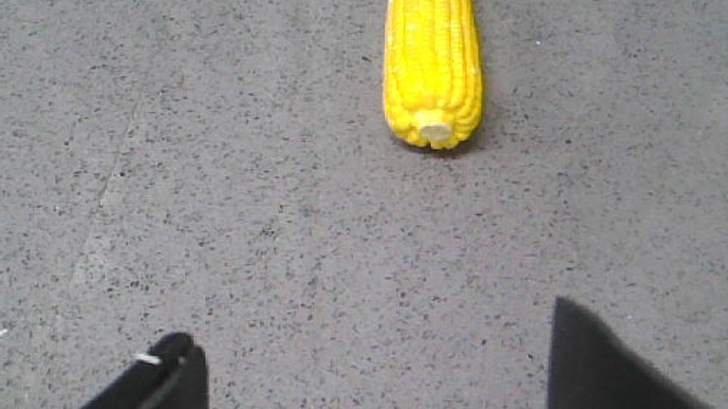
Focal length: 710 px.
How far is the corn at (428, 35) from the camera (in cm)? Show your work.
True span ≈ 4.8 cm
Edge pixels: (385, 35), (476, 35)
Span in pixels = 476 - 385 = 91 px
Depth = focal length · true span / span in pixels = 710 · 4.8 / 91 = 37.5 cm
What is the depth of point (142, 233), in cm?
33.6
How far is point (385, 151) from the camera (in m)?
0.373
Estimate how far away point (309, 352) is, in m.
0.302
